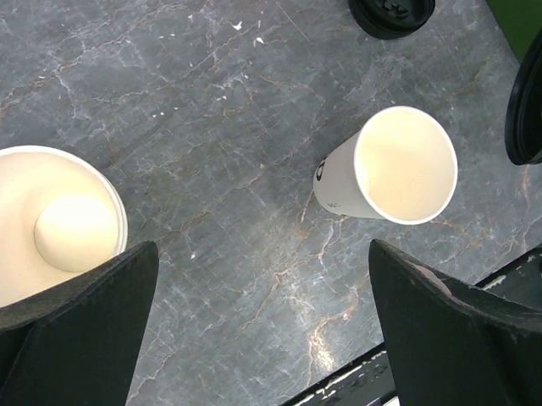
Is the white paper cup seen at column 386, row 177 sitting left or right of the fingertips?
right
How far ahead of the fingertips is the white paper cup seen at column 386, row 177, measured along the gripper's pointing direction?
15.5 cm
If I wanted my jaws lined up with the black lid seen at column 389, row 19, how far would I slide sideways?
right by 13.0 cm
What's the approach distance from the fingertips to the black lid seen at column 389, row 19?
30.3 cm
